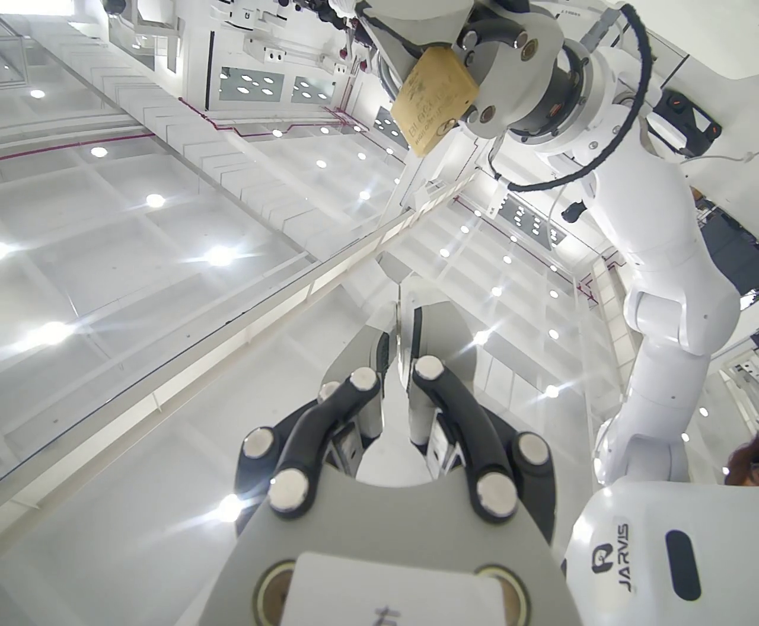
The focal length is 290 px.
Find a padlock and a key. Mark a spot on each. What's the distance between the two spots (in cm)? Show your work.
Padlock: at (433, 101), depth ≈ 13.2 cm
Key: at (399, 323), depth ≈ 11.7 cm
Gap in the image plane ≈ 10.6 cm
Depth gap = 13.2 - 11.7 = 1.5 cm
Straight-line distance = √(gap in the image plane² + depth gap²) = √(10.6² + 1.5²) = 10.7 cm
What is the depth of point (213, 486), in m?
1.807
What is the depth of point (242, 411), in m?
2.163
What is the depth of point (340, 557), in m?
0.047
